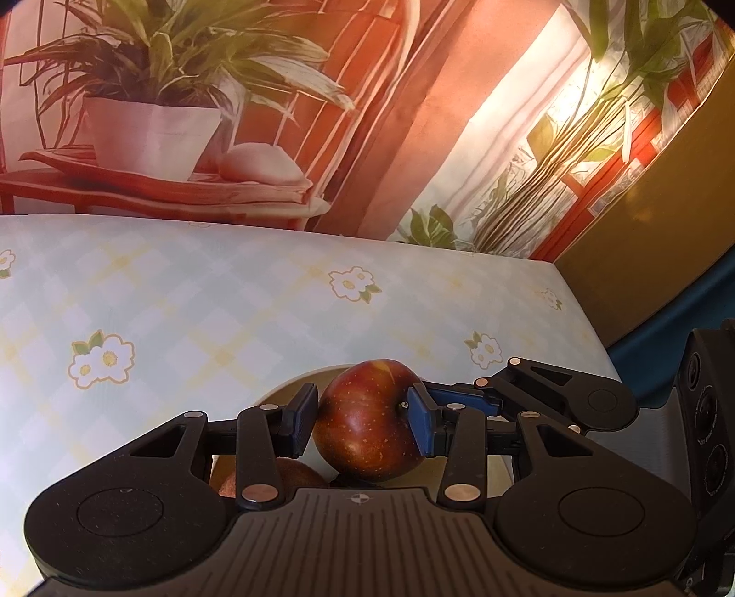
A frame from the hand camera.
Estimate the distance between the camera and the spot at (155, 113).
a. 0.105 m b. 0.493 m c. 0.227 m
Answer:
c.
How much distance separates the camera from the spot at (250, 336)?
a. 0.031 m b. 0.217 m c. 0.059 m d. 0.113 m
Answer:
b.
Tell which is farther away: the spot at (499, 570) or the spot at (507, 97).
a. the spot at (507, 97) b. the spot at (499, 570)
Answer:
a.
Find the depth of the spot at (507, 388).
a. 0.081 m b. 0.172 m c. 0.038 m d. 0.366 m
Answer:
b.
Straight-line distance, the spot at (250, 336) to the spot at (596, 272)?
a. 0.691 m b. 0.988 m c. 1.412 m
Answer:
a.
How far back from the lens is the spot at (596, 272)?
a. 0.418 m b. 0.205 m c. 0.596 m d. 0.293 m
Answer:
c.
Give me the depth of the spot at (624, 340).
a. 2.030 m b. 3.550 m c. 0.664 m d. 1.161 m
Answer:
c.
